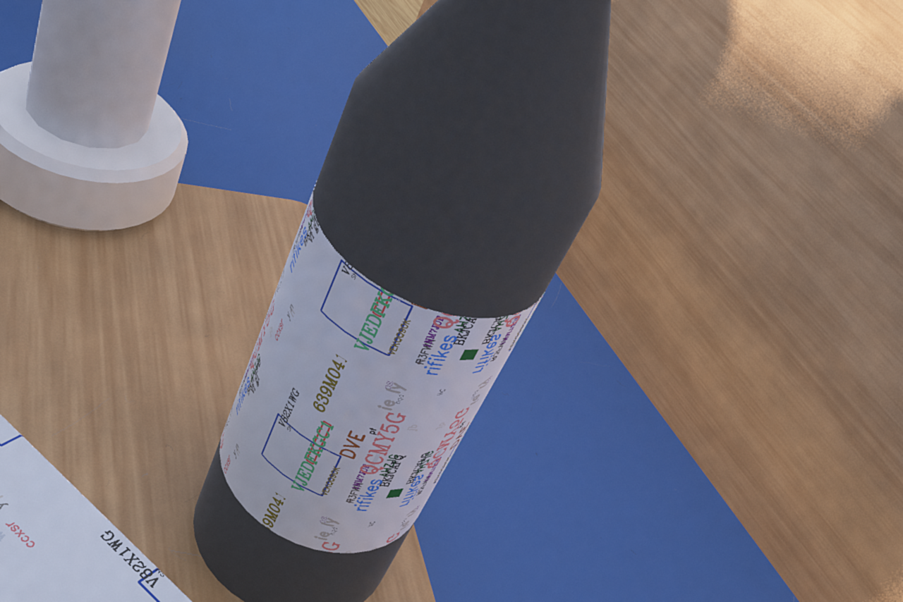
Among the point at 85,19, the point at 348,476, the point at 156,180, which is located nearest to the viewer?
the point at 348,476

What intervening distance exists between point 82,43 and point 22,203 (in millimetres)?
78

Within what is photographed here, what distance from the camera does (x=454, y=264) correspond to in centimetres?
29.9

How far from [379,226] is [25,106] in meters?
0.27

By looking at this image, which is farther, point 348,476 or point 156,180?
point 156,180

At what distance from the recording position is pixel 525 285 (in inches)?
12.33

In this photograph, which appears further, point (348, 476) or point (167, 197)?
point (167, 197)

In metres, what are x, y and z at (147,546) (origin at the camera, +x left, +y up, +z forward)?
(0.108, -0.087, 0.397)

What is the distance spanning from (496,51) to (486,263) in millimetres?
56

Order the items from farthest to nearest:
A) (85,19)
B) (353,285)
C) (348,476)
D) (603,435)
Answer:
(603,435), (85,19), (348,476), (353,285)

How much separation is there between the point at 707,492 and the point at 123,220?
0.993 ft

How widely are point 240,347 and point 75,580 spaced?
0.19 metres

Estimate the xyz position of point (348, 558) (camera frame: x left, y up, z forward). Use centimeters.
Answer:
(3.5, -8.7, 37.9)

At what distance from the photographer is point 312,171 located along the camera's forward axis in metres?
0.62

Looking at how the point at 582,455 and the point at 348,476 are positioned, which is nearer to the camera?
the point at 348,476

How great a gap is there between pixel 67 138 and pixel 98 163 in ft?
0.06

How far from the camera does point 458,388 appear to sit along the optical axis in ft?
1.09

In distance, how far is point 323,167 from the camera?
1.057ft

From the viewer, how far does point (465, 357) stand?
32.4 centimetres

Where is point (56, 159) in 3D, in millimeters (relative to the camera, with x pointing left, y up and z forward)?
(170, 61, 482)

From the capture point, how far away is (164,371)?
0.46 metres

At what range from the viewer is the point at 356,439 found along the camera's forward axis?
1.116 feet

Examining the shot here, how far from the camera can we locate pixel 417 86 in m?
0.29
